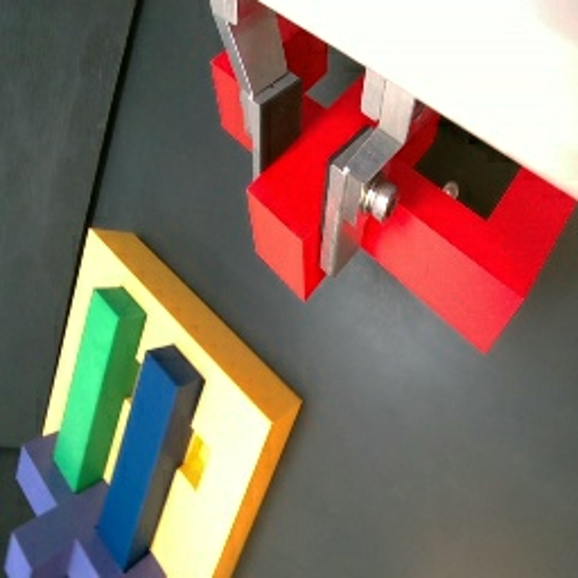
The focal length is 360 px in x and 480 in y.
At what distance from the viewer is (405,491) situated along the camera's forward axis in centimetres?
25.4

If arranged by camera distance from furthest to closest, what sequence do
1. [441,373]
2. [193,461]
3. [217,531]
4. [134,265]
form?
[134,265]
[193,461]
[217,531]
[441,373]

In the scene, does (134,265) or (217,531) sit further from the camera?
(134,265)

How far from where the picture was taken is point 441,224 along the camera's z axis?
137 millimetres

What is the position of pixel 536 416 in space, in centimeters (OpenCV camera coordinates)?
(15.6, 5.8, 21.5)

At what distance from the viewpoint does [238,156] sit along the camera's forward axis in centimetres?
31.7

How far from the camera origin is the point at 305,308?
288 mm

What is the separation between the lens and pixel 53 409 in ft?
1.219

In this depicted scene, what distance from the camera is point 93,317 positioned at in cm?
29.2

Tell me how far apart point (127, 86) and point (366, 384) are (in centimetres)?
34.3

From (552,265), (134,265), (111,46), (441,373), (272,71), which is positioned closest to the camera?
(272,71)

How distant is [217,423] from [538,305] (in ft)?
0.730

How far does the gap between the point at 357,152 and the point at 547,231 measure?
7.7 cm

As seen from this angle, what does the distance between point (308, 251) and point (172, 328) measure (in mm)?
178

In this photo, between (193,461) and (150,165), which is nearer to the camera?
(193,461)

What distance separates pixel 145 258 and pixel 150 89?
5.39 inches

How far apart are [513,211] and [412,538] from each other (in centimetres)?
19.5

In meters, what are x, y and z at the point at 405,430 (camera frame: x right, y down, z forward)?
(0.088, 0.075, 0.253)

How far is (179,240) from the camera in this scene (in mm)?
353

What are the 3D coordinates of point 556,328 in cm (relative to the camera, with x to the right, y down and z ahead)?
(16.4, 1.7, 21.0)

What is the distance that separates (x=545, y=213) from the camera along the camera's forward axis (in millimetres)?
134

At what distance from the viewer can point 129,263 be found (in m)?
0.323

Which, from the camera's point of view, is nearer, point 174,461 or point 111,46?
point 174,461
